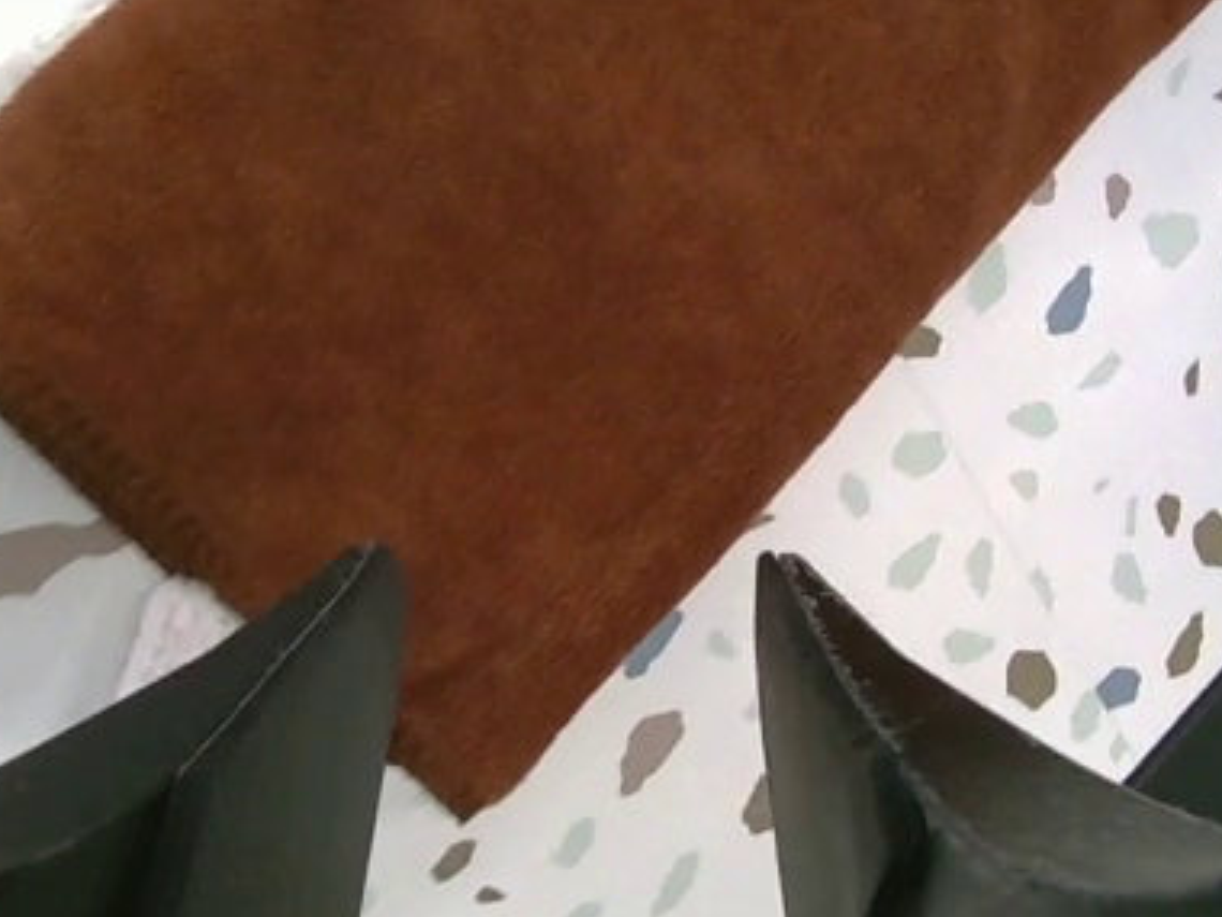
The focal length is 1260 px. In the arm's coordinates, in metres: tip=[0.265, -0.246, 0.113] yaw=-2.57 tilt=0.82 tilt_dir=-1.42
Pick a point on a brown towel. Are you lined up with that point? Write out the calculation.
Brown towel: pixel (487, 207)
Spot straight below the gripper: (393, 445)
Error right in the image ≈ 0.019 m
Error up in the image ≈ 0.044 m
Image right, in the arm's axes = (cos(yaw), sin(yaw)) = (cos(-2.57), sin(-2.57)) = (-0.841, -0.541)
Image up, in the arm's axes = (-sin(yaw), cos(yaw)) = (0.541, -0.841)
Move = error right * image right + error up * image up = 0.019 * (-0.841, -0.541) + 0.044 * (0.541, -0.841) = (0.008, -0.047) m
New position = tip + move = (0.265, -0.246) + (0.008, -0.047) = (0.273, -0.293) m
Length of the move = sqrt(0.008^2 + (-0.047)^2) = 0.048 m
Lined up (within 0.02 m)? 0.048 >= 0.02, so no
